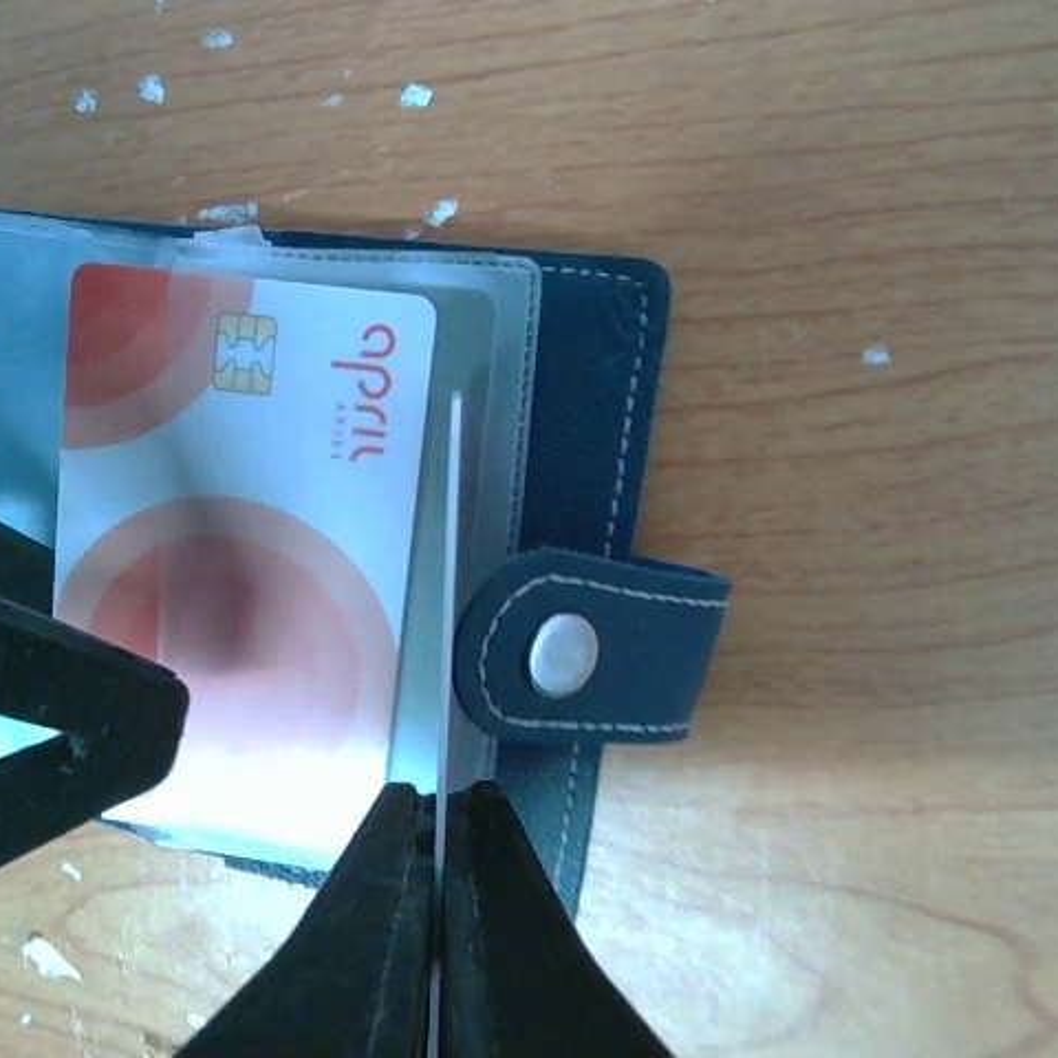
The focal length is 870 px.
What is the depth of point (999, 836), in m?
0.117
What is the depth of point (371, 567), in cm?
12.3
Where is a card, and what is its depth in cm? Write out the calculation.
Position in the image: (247, 413)
Endpoints: (198, 840), (257, 279)
Span in the image = sqrt((257 - 198)^2 + (840 - 279)^2) = 564 px
Physical span: about 8.6 cm
Depth = focal length * physical span / span in the image = 870 * 8.6 / 564 = 13.3 cm
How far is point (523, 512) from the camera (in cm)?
12.1
